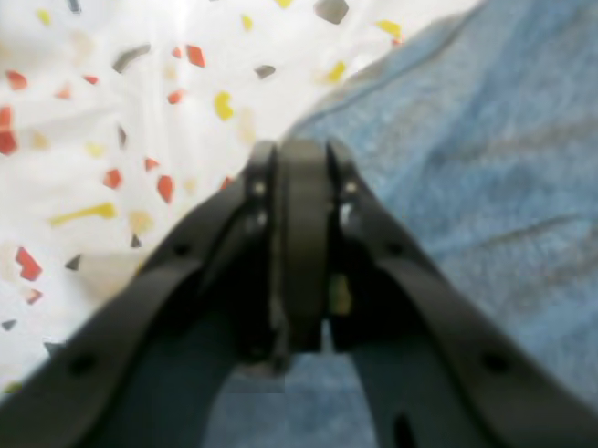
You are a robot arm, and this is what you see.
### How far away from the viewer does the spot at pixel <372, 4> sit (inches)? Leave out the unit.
8.3

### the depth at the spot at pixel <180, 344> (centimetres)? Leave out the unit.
7.7

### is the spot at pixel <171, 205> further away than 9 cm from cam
yep

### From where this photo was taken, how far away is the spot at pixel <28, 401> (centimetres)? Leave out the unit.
5.9

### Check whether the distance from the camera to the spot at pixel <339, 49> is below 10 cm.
nope

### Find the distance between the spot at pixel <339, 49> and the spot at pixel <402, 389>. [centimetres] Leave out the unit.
16.9

